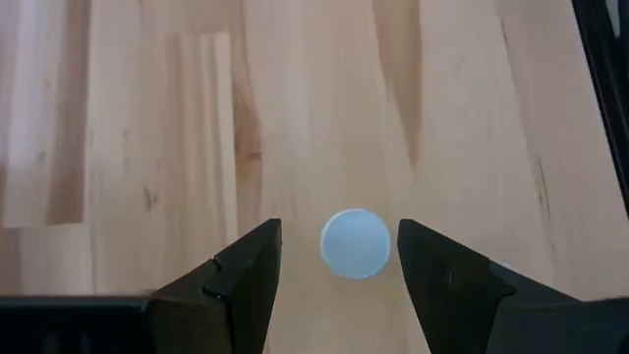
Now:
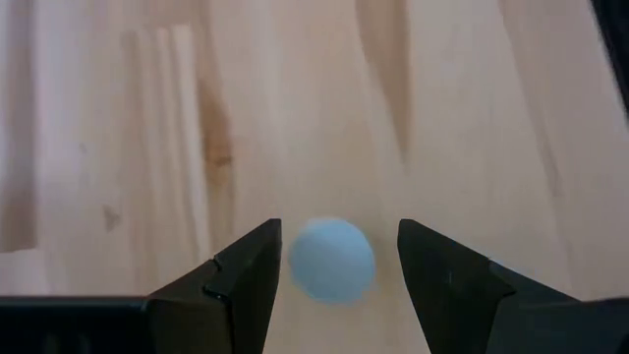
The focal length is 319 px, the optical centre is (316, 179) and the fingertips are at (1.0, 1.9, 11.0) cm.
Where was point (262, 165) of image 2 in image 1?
[287, 161]
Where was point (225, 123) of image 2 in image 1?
[256, 122]
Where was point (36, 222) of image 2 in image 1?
[83, 200]
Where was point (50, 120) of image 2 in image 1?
[99, 109]
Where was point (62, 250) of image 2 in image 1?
[105, 226]
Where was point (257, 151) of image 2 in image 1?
[283, 149]
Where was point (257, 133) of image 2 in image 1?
[283, 133]
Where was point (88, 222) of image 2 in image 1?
[130, 202]
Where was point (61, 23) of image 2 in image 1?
[114, 23]
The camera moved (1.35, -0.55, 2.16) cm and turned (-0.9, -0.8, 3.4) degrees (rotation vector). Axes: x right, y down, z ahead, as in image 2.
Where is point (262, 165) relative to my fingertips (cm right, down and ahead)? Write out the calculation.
Match in image 1: (287, 161)
Lens distortion: small
Corrected for the turn = (287, 161) rotated by (0.9, 0.8, -3.4) degrees = (290, 158)
Disparity in x = 290 - 262 = 28 px
Pixels from centre = 290 - 316 = -26 px
Depth = (focal length * move right - pixels from centre * move ahead) / disparity = (319 * 1.35 - (-26) * 2.16) / 28 = (430.65 - (-56.16)) / 28 = 486.81 / 28 = 17.4 cm
Right of the camera = (x - centre x) * depth / focal length = (262 - 316) * 17.4 / 319 = -2.9 cm
Down from the camera = (y - centre y) * depth / focal length = (165 - 179) * 17.4 / 319 = -0.8 cm
Offset = (right, down, depth) - fingertips = (-2.9, -0.8, 17.4) - (1.0, 1.9, 11.0) = (-3.9, -2.7, 6.4) cm
Is that point where the fingertips would close? no
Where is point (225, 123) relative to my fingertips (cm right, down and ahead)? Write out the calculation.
Match in image 1: (256, 122)
Lens distortion: small
Corrected for the turn = (256, 122) rotated by (0.9, 0.8, -3.4) degrees = (257, 121)
Disparity in x = 257 - 225 = 32 px
Pixels from centre = 257 - 316 = -59 px
Depth = (focal length * move right - pixels from centre * move ahead) / disparity = (319 * 1.35 - (-59) * 2.16) / 32 = (430.65 - (-127.44)) / 32 = 558.09 / 32 = 17.4 cm
Right of the camera = (x - centre x) * depth / focal length = (225 - 316) * 17.4 / 319 = -5.0 cm
Down from the camera = (y - centre y) * depth / focal length = (123 - 179) * 17.4 / 319 = -3.1 cm
Offset = (right, down, depth) - fingertips = (-5.0, -3.1, 17.4) - (1.0, 1.9, 11.0) = (-6.0, -5.0, 6.4) cm
Is that point where the fingertips would close? no
